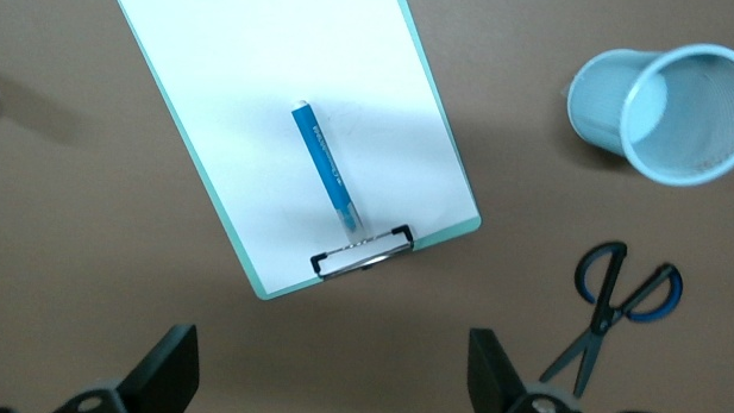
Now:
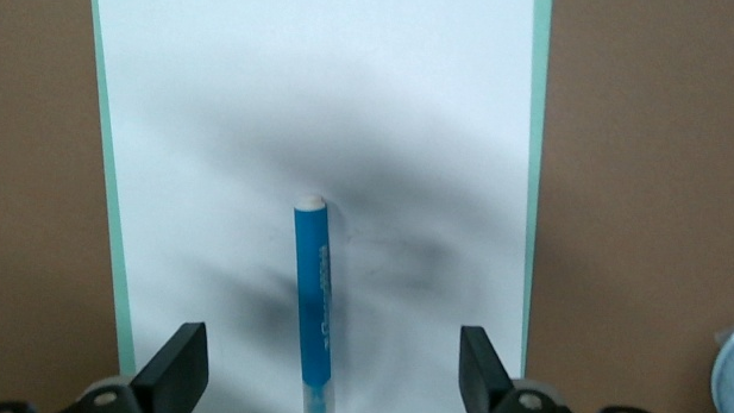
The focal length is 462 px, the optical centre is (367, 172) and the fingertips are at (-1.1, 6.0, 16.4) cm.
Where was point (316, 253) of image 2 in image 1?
[312, 130]
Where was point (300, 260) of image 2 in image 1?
[305, 138]
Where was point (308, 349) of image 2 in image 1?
[330, 188]
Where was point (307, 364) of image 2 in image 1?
[333, 197]
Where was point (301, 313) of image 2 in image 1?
[319, 170]
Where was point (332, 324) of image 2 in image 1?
[340, 172]
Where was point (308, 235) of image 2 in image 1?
[303, 121]
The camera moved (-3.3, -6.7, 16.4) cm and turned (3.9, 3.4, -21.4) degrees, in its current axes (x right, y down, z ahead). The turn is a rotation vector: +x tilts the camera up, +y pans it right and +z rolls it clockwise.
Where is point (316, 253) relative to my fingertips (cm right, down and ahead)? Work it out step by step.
Same point in image 1: (312, 130)
Lens distortion: small
Without the rotation = (312, 130) rotated by (-3.9, -3.4, 21.4) degrees = (298, 138)
Disparity in y = 138 - 253 = -115 px
Pixels from centre = 138 - 172 = -34 px
Depth = (focal length * move down - pixels from centre * move ahead) / disparity = (462 * (-6.7) - (-34) * 16.4) / (-115) = (-3095.4 - (-557.6)) / (-115) = -2537.8 / (-115) = 22.1 cm
Right of the camera = (x - centre x) * depth / focal length = (316 - 367) * 22.1 / 462 = -2.4 cm
Down from the camera = (y - centre y) * depth / focal length = (253 - 172) * 22.1 / 462 = 3.9 cm
From the fingertips = (right, down, depth) - fingertips = (-2.4, 3.9, 22.1) - (-1.1, 6.0, 16.4) = (-1.3, -2.1, 5.7) cm
Between the fingers? no
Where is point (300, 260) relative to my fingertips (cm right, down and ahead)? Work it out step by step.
Same point in image 1: (305, 138)
Lens distortion: small
Without the rotation = (305, 138) rotated by (-3.9, -3.4, 21.4) degrees = (289, 143)
Disparity in y = 143 - 260 = -117 px
Pixels from centre = 143 - 172 = -29 px
Depth = (focal length * move down - pixels from centre * move ahead) / disparity = (462 * (-6.7) - (-29) * 16.4) / (-117) = (-3095.4 - (-475.6)) / (-117) = -2619.8 / (-117) = 22.4 cm
Right of the camera = (x - centre x) * depth / focal length = (300 - 367) * 22.4 / 462 = -3.2 cm
Down from the camera = (y - centre y) * depth / focal length = (260 - 172) * 22.4 / 462 = 4.3 cm
From the fingertips = (right, down, depth) - fingertips = (-3.2, 4.3, 22.4) - (-1.1, 6.0, 16.4) = (-2.1, -1.7, 6.0) cm
Between the fingers? no
